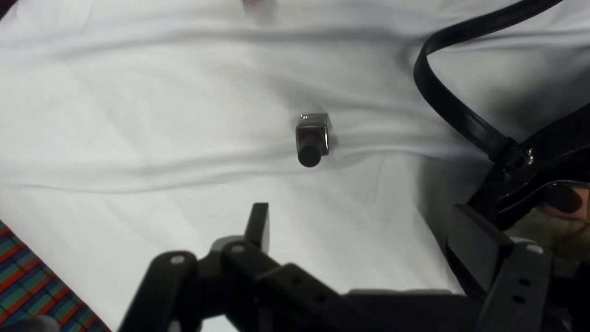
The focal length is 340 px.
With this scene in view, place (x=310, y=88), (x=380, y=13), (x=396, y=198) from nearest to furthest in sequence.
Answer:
(x=380, y=13), (x=310, y=88), (x=396, y=198)

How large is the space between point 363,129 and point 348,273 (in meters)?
0.163

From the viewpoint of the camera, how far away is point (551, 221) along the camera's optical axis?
28.7cm

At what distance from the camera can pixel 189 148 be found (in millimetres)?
339

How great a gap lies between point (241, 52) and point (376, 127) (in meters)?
0.138

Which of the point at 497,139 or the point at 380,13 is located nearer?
the point at 497,139

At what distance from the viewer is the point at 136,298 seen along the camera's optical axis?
0.299ft

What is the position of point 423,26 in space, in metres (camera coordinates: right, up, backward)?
(0.103, 0.115, -0.273)

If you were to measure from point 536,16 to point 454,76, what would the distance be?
0.070 meters

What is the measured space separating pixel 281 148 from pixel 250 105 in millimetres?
50

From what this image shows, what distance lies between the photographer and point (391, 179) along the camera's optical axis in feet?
1.071

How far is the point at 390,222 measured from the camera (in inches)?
13.50

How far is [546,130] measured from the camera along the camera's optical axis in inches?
9.41

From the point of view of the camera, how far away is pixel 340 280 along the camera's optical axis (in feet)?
1.237

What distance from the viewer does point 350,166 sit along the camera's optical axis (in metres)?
0.326

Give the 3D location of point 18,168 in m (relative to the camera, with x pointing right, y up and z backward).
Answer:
(-0.307, 0.000, -0.373)

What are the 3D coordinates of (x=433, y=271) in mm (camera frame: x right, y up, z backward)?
(145, -109, -358)

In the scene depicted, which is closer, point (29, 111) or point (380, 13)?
point (380, 13)

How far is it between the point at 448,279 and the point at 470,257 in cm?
24.9

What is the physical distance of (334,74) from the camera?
0.972 feet

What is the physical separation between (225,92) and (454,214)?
230mm

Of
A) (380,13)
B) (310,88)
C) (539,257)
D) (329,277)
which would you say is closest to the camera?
(539,257)

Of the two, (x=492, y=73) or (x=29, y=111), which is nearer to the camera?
(x=492, y=73)
